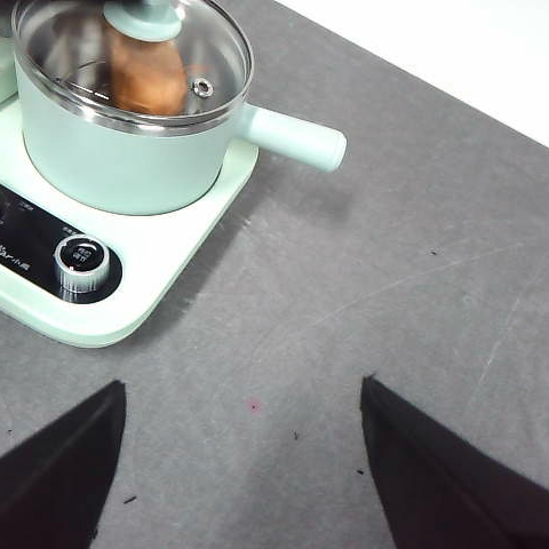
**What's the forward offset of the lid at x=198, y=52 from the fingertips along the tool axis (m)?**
The lid at x=198, y=52: 0.305 m.

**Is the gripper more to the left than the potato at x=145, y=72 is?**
nope

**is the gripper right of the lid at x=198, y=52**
yep

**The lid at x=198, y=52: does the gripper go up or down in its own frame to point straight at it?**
In the gripper's frame, pointing straight at the lid at x=198, y=52 requires the gripper to move up.

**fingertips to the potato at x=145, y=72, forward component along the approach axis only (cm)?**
26.6 cm ahead.

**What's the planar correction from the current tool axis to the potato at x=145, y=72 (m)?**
Go 0.065 m to the left and 0.072 m up.

